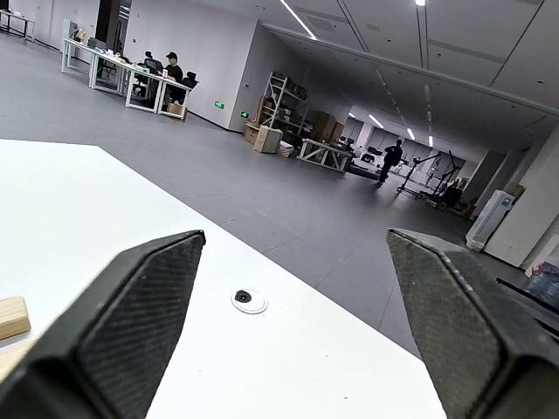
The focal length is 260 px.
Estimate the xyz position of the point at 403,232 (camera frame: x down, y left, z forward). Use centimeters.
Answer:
(0.3, -3.9, 9.0)

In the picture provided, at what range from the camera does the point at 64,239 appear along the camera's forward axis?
1.337 feet

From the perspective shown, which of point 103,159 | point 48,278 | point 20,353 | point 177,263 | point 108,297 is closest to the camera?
point 108,297

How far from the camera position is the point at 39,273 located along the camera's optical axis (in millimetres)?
336

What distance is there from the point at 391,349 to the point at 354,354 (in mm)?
86

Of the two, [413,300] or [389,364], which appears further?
[389,364]

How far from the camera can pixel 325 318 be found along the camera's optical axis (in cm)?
45.6

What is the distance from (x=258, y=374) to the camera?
1.044 feet

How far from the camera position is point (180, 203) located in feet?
2.134

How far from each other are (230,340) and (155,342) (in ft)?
1.008

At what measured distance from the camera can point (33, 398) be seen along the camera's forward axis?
4.5cm

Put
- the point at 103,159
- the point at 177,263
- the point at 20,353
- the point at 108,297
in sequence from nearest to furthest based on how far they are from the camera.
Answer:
1. the point at 108,297
2. the point at 177,263
3. the point at 20,353
4. the point at 103,159

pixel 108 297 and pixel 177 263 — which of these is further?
pixel 177 263

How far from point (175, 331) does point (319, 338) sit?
36.6 centimetres

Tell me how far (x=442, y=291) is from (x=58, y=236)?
20.56 inches

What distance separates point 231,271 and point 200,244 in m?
0.395

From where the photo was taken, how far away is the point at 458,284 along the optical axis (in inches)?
2.45

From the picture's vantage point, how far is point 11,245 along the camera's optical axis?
358mm

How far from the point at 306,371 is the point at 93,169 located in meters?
0.670

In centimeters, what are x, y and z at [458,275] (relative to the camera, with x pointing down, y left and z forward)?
(1.3, -4.0, 6.4)

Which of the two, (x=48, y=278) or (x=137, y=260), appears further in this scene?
(x=48, y=278)

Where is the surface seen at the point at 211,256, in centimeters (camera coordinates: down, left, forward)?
(6.4, 14.6, 50.1)

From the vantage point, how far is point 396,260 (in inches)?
3.70
